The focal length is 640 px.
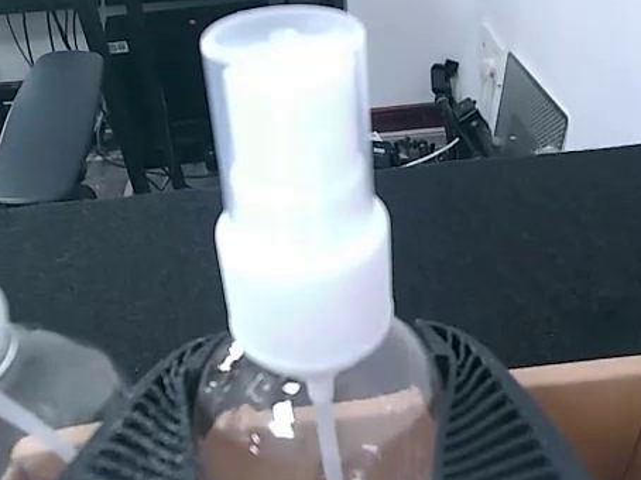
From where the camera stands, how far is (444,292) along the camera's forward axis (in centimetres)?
22.7

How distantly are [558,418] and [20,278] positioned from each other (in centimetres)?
19.1

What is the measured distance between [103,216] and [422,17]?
159.3 centimetres

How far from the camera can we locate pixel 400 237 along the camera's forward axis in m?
0.25

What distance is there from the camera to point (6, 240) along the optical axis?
0.26 metres

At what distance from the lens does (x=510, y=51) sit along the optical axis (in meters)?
1.27

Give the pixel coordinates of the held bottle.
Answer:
(294, 444)

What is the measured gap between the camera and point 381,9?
67.05 inches

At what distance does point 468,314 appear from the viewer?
0.22 metres

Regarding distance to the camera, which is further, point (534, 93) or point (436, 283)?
point (534, 93)

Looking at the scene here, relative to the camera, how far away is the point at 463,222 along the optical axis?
0.827 ft

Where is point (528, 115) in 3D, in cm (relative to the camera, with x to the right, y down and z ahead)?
(39.5, -23.7, 120.0)

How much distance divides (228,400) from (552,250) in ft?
0.56

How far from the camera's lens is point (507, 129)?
1.33 metres

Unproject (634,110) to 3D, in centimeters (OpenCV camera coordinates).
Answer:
(41.2, -17.0, 82.4)

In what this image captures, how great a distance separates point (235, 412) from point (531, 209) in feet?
0.61

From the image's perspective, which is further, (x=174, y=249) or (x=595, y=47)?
(x=595, y=47)

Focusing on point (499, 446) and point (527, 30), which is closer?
point (499, 446)
